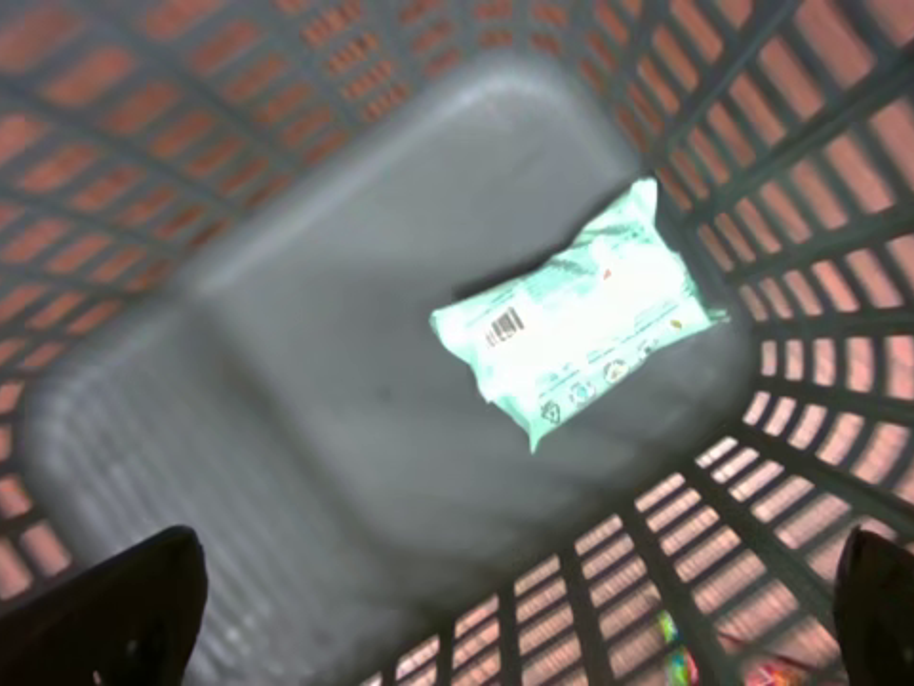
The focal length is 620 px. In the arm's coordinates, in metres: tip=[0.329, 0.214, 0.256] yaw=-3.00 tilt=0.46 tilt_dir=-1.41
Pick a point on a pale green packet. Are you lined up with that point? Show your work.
Pale green packet: pixel (556, 332)
Going straight down, the gripper lands at: (517, 413)
Gap right in the image ≈ 0.020 m
Gap up in the image ≈ 0.043 m
Image right, in the arm's axes = (cos(yaw), sin(yaw)) = (cos(-3.00), sin(-3.00)) = (-0.990, -0.141)
Image up, in the arm's axes = (-sin(yaw), cos(yaw)) = (0.141, -0.990)
Move = gap right × image right + gap up × image up = 0.020 × (-0.990, -0.141) + 0.043 × (0.141, -0.990) = (-0.014, -0.045) m
Target = tip + move = (0.329, 0.214) + (-0.014, -0.045) = (0.315, 0.169) m
Length of the move = √((-0.014)² + (-0.045)²) = 0.047 m
Lined up (within 0.02 m)? 0.047 ≥ 0.02, so no
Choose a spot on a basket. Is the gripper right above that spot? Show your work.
Basket: pixel (218, 178)
Going straight down, the gripper lands at: (517, 413)
Gap right in the image ≈ -0.142 m
Gap up in the image ≈ 0.112 m
Image right, in the arm's axes = (cos(yaw), sin(yaw)) = (cos(-3.00), sin(-3.00)) = (-0.990, -0.141)
Image up, in the arm's axes = (-sin(yaw), cos(yaw)) = (0.141, -0.990)
Move = gap right × image right + gap up × image up = -0.142 × (-0.990, -0.141) + 0.112 × (0.141, -0.990) = (0.156, -0.091) m
Target = tip + move = (0.329, 0.214) + (0.156, -0.091) = (0.485, 0.123) m
Length of the move = √(0.156² + (-0.091)²) = 0.181 m
Lined up (within 0.02 m)? 0.181 ≥ 0.02, so no
